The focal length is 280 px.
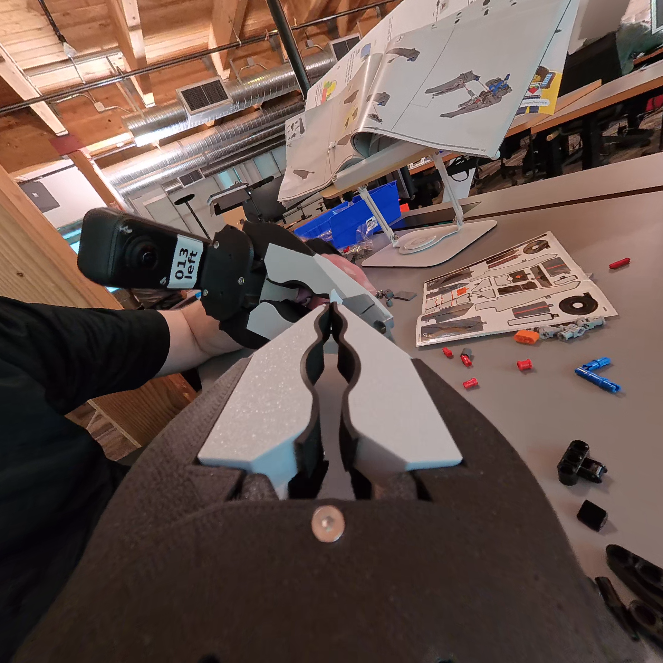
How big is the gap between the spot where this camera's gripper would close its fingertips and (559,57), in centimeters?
42.4

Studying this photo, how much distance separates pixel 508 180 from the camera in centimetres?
360.8

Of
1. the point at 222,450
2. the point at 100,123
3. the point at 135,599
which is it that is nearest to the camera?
the point at 135,599

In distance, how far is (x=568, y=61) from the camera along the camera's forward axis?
2.283 m

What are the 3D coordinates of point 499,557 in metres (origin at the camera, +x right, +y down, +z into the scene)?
(0.028, 0.037, 0.045)

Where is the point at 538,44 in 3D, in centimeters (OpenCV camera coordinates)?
(23.7, -32.9, 31.9)

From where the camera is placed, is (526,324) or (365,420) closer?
(365,420)

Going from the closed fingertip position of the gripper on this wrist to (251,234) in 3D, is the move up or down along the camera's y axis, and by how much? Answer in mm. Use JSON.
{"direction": "up", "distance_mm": 58}

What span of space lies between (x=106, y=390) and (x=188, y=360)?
109mm

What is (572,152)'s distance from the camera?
329.0 centimetres

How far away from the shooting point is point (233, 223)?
247.6 cm

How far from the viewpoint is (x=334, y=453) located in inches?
8.52

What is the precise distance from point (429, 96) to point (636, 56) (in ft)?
11.259

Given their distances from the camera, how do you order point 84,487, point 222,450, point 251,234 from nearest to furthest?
point 222,450, point 251,234, point 84,487

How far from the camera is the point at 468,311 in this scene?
28.4 centimetres

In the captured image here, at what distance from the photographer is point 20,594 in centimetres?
19.9

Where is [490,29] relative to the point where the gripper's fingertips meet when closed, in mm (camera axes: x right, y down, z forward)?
(203, -372, 204)

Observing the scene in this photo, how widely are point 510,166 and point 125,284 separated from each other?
193.66 inches

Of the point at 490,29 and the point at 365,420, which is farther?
the point at 490,29

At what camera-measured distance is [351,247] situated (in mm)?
692

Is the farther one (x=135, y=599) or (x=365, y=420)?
(x=365, y=420)

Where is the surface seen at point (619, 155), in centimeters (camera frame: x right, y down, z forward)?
(276.1, -168.6, 266.5)

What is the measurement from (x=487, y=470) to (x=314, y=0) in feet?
19.061

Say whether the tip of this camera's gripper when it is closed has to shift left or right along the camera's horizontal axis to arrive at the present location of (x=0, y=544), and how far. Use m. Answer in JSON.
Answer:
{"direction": "left", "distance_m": 0.243}

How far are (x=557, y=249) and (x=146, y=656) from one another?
15.53 inches

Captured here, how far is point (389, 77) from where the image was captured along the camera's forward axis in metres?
0.409

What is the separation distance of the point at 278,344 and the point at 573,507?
0.156 m
